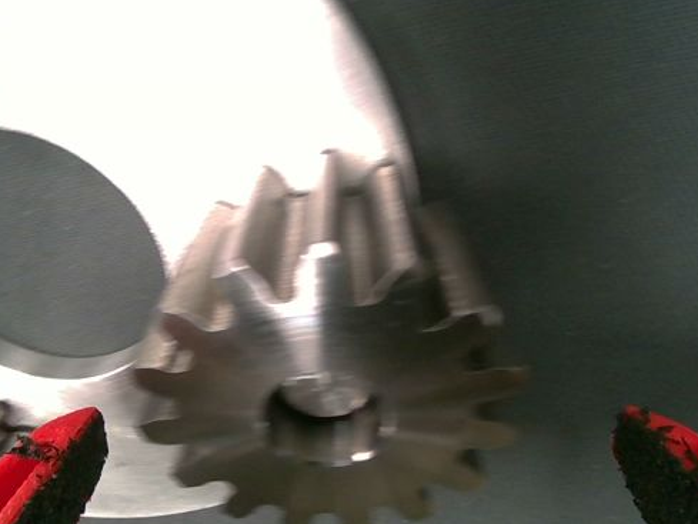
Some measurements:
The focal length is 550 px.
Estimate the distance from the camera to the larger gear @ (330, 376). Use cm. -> 7.1
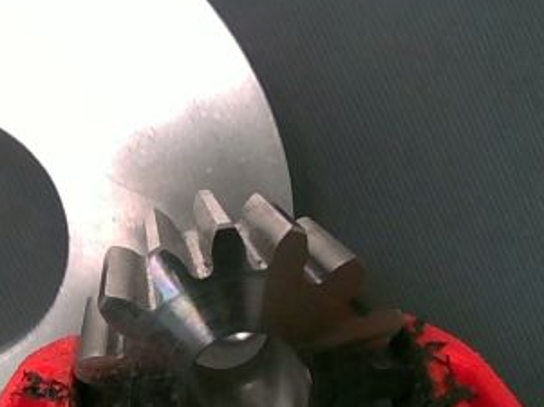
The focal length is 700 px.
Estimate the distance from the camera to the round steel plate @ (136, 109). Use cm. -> 12.7
